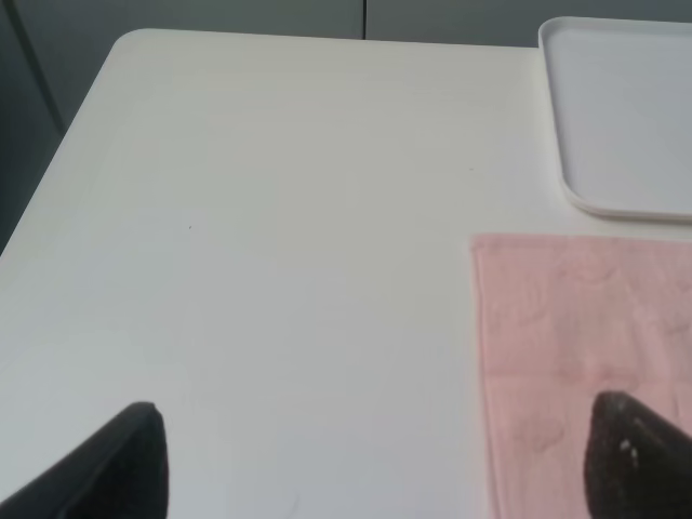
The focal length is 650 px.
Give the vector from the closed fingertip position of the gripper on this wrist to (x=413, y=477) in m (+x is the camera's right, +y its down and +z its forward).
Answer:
(0.028, 0.078, 0.208)

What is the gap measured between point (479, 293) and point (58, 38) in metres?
0.525

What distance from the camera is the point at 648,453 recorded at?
0.100 meters

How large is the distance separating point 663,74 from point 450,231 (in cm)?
25.6

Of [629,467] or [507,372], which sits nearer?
[629,467]

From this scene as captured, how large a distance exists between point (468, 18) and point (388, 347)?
0.399 meters

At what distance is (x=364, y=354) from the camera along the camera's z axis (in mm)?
378

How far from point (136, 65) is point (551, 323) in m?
0.394

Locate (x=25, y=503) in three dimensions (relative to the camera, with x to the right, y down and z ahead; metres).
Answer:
(-0.043, 0.031, 0.087)

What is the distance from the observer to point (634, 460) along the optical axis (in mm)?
104

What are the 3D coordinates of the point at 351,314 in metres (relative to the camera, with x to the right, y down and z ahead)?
(0.000, 0.031, 0.396)

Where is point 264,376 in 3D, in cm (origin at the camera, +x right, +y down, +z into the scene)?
(-4.9, 6.3, 36.7)

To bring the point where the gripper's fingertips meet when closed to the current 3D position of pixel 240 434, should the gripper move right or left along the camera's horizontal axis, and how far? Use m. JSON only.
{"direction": "left", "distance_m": 0.062}

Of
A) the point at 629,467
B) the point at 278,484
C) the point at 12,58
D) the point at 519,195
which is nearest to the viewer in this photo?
the point at 629,467

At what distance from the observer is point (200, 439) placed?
1.126ft

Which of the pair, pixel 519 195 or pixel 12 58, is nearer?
pixel 519 195

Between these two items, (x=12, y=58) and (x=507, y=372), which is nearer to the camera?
(x=507, y=372)

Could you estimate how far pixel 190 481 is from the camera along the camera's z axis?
0.329 meters

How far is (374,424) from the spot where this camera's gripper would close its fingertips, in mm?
233

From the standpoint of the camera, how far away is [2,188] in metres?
0.793

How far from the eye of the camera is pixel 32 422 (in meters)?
0.348

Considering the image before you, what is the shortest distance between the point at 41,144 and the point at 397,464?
62.9cm

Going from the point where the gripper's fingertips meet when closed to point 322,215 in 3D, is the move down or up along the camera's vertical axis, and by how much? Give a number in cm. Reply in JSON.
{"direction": "up", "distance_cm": 6.3}

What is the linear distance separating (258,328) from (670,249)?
10.63 inches

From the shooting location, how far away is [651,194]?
46.1 cm

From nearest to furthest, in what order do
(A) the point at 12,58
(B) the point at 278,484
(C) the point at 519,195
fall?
1. (B) the point at 278,484
2. (C) the point at 519,195
3. (A) the point at 12,58

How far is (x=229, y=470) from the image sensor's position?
333 millimetres
